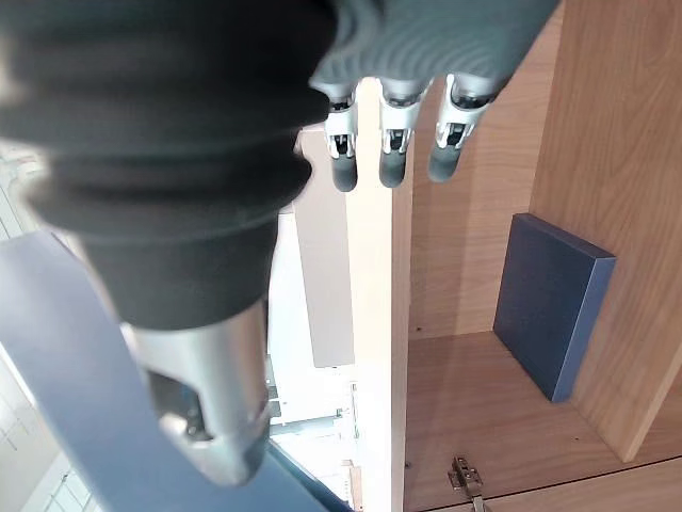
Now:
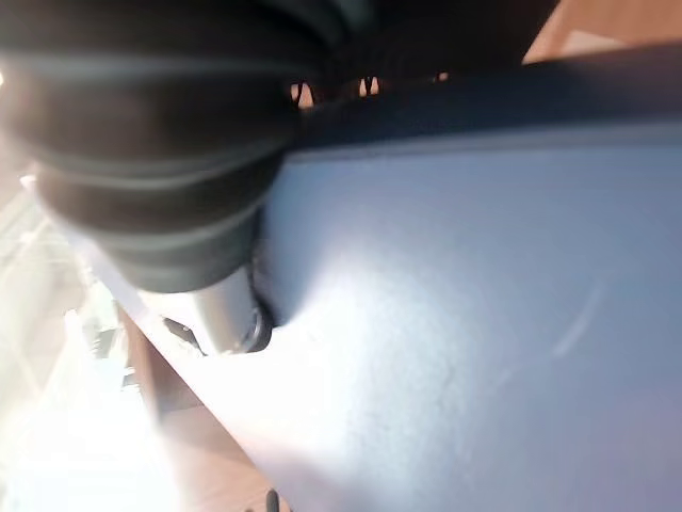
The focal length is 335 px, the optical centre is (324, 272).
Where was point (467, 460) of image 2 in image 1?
out of view
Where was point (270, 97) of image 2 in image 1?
moved
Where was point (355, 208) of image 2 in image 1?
out of view
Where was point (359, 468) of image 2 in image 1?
out of view
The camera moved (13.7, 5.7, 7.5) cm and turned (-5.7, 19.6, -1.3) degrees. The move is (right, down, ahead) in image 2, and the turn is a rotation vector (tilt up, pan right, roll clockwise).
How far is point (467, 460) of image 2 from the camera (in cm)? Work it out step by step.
Same point in image 1: out of view, so can't triangulate
Depth ≈ 7.8 cm
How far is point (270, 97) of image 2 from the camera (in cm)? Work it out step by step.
Same point in image 1: it moved, so can't triangulate
Depth ≈ 6.5 cm
